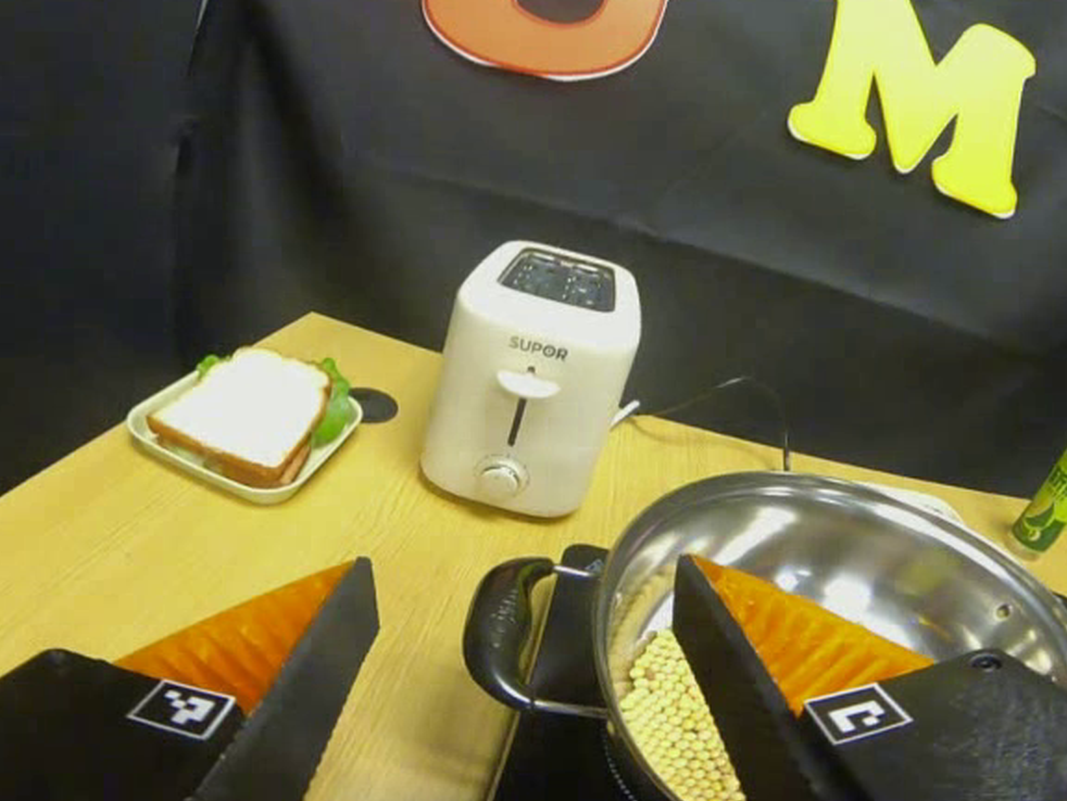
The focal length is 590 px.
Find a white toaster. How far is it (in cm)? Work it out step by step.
Position in the image: (543, 319)
Endpoints: (443, 354), (620, 402)
Apparent span = √((620 − 443)² + (402 − 354)²) = 183 px
Real span ≈ 11.2 cm
Depth = focal length × real span / apparent span = 590 × 11.2 / 183 = 36.1 cm
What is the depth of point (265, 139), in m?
0.60
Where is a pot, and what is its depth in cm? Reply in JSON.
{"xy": [856, 547], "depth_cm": 26.3}
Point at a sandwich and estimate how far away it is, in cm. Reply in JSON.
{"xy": [263, 408], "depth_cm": 34.9}
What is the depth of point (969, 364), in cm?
62.7
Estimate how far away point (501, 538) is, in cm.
35.0
